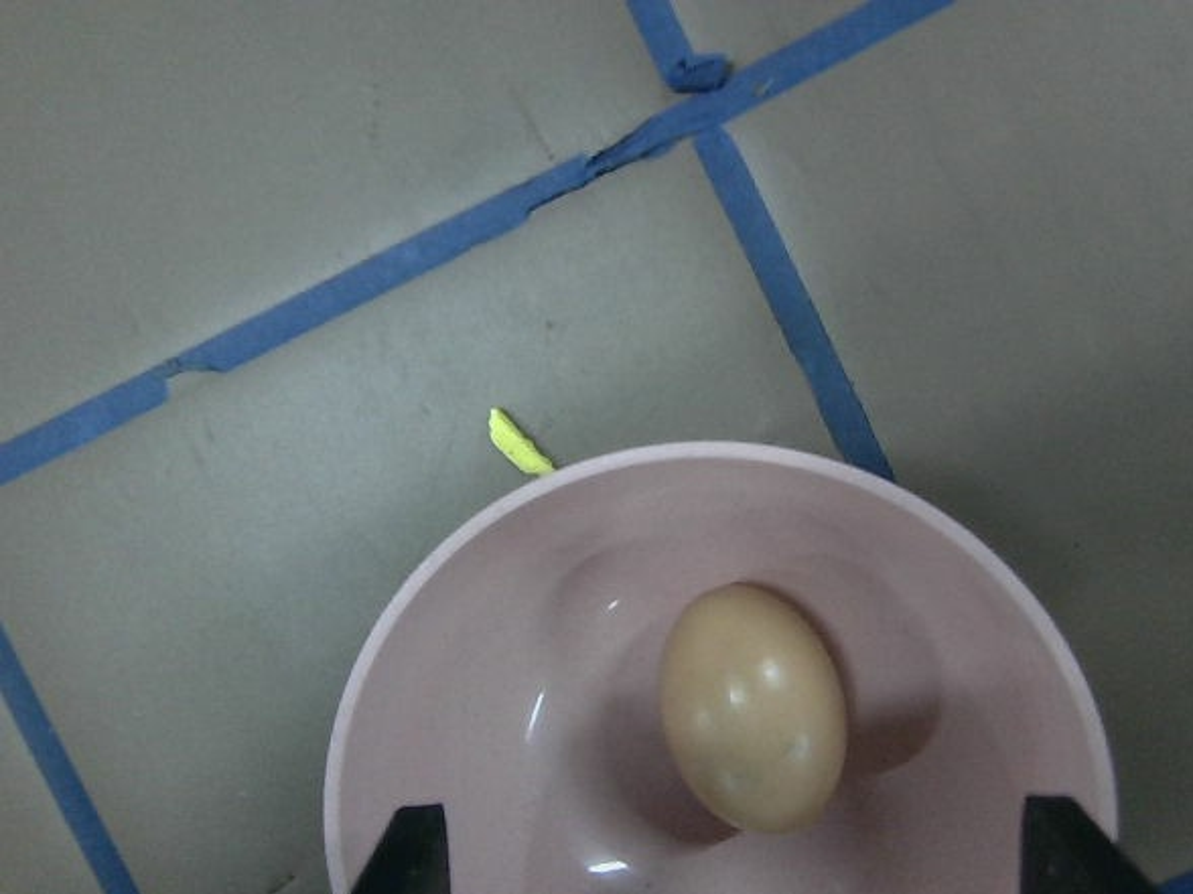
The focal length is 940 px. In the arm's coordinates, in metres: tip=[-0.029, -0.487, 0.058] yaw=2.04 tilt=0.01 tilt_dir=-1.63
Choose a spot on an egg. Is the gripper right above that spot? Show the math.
Egg: pixel (751, 690)
Spot straight below the gripper: (712, 730)
Gap right in the picture: about 0.008 m
Gap up in the picture: about 0.009 m
Picture right, in the arm's axes = (cos(yaw), sin(yaw)) = (cos(2.04), sin(2.04)) = (-0.452, 0.892)
Picture up, in the arm's axes = (-sin(yaw), cos(yaw)) = (-0.892, -0.452)
Move = gap right * picture right + gap up * picture up = 0.008 * (-0.452, 0.892) + 0.009 * (-0.892, -0.452) = (-0.012, 0.003) m
Target = tip + move = (-0.029, -0.487) + (-0.012, 0.003) = (-0.041, -0.484) m
Distance to move = sqrt((-0.012)^2 + 0.003^2) = 0.012 m
Lined up (within 0.02 m)? 0.012 < 0.02, so yes
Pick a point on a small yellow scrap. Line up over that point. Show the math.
Small yellow scrap: pixel (516, 447)
Spot straight below the gripper: (712, 730)
Gap right in the picture: about -0.045 m
Gap up in the picture: about 0.062 m
Picture right, in the arm's axes = (cos(yaw), sin(yaw)) = (cos(2.04), sin(2.04)) = (-0.452, 0.892)
Picture up, in the arm's axes = (-sin(yaw), cos(yaw)) = (-0.892, -0.452)
Move = gap right * picture right + gap up * picture up = -0.045 * (-0.452, 0.892) + 0.062 * (-0.892, -0.452) = (-0.035, -0.068) m
Target = tip + move = (-0.029, -0.487) + (-0.035, -0.068) = (-0.064, -0.555) m
Distance to move = sqrt((-0.035)^2 + (-0.068)^2) = 0.076 m
Lined up before moving (within 0.02 m)? 0.076 >= 0.02, so no
